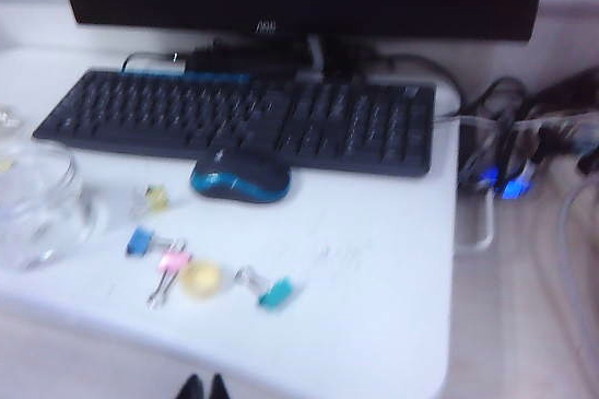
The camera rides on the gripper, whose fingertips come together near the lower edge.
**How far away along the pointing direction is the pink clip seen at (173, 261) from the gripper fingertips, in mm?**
about 255 mm

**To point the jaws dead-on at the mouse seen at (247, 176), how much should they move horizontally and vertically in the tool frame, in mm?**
5 mm left and 148 mm down

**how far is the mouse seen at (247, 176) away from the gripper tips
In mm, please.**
about 364 mm

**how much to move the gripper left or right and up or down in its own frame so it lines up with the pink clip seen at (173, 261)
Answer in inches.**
2.5 in left and 7.3 in down

